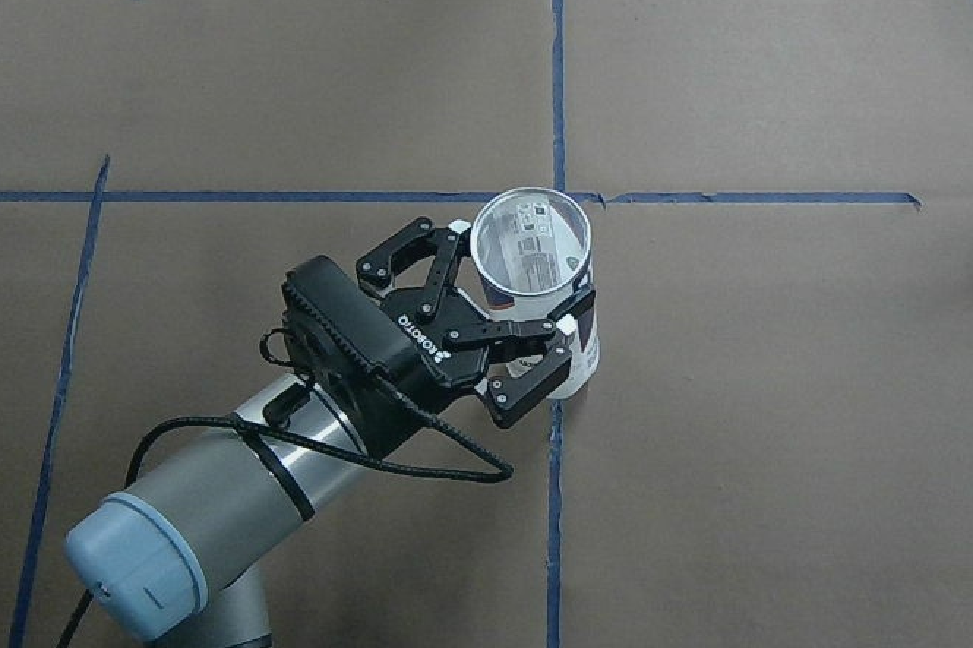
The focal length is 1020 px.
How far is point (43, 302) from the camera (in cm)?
85.7
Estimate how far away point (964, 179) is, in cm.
90.4
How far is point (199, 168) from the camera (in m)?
0.901
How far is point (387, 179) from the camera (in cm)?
90.1
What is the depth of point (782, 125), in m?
0.929
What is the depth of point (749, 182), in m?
0.902
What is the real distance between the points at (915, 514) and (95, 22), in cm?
84.9
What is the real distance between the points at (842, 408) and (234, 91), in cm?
60.7
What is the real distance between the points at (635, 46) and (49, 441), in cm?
60.7
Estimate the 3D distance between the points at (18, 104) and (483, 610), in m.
0.622
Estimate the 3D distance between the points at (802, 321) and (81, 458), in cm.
59.5
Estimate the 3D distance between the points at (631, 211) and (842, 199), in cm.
18.5
